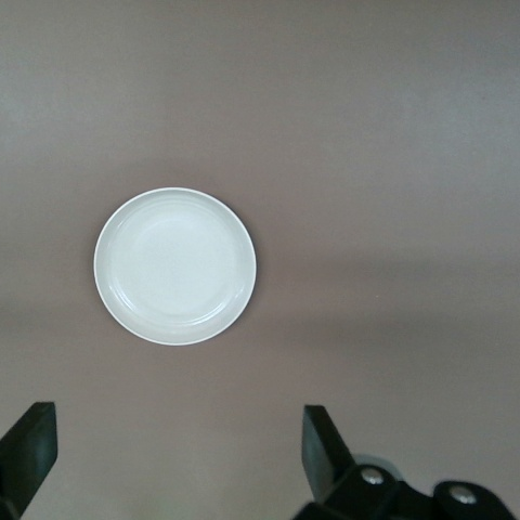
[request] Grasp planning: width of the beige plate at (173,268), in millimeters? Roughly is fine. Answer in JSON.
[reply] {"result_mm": 200}
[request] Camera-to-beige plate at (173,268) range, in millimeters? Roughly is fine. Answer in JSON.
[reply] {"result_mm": 535}
